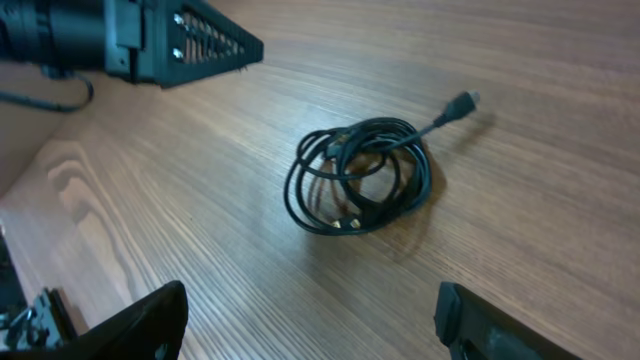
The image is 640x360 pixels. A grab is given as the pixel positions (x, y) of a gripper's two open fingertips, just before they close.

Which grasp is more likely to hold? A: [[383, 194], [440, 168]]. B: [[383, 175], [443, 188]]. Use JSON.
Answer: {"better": "B", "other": "slips"}

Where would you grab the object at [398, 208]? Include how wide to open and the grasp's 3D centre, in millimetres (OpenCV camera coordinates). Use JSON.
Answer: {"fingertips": [[380, 175], [448, 169]], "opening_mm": 69, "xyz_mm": [100, -7, 337]}

